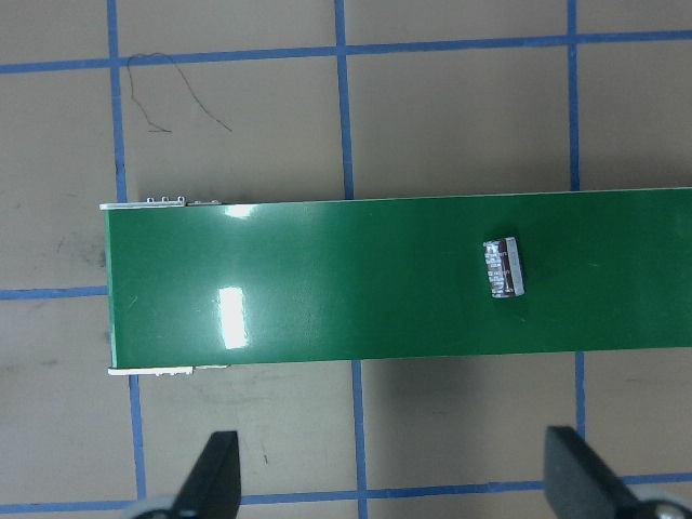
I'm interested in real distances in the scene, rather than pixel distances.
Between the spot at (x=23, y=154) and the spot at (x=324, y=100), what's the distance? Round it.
About 13 in.

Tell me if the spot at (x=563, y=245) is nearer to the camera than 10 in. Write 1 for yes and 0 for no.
0

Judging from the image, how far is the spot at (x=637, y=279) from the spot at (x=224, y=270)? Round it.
roughly 15 in

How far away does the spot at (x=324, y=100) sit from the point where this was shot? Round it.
Depth: 21 in.

